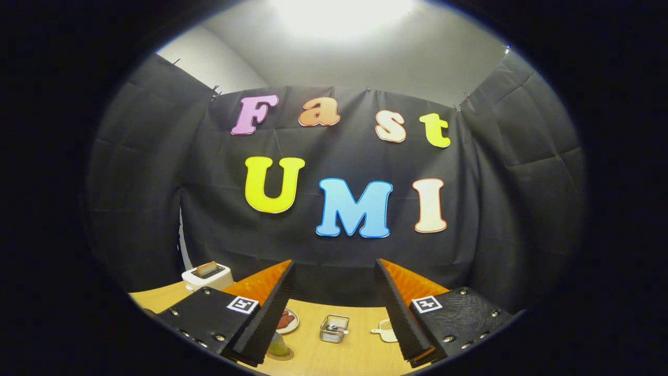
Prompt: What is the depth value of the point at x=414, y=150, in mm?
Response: 797

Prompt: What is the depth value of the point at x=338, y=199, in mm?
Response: 756

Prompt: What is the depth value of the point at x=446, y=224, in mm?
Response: 711

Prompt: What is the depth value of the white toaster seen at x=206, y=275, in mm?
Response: 411

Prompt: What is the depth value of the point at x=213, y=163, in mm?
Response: 805

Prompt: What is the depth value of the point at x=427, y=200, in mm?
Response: 738

